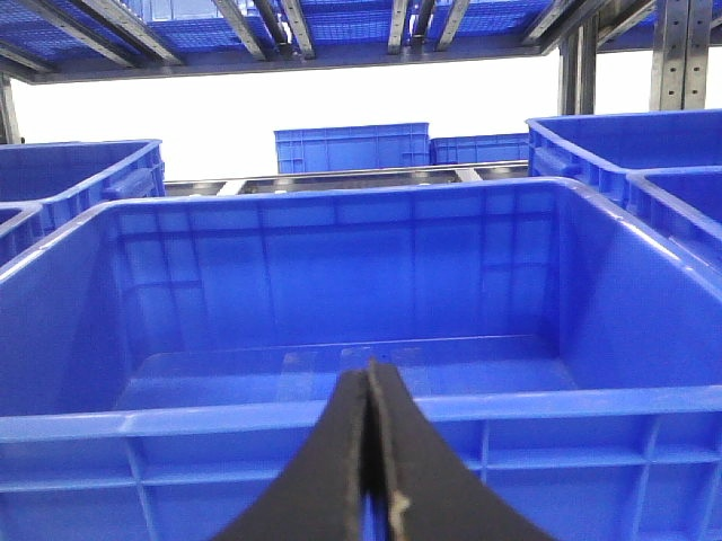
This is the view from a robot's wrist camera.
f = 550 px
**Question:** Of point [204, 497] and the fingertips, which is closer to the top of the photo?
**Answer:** The fingertips

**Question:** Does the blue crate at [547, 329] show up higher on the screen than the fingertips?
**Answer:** Yes

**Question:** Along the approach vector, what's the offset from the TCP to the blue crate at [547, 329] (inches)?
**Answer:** 14.6 inches

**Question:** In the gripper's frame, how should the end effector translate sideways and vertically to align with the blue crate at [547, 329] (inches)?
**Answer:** Right by 7.0 inches, down by 7.0 inches

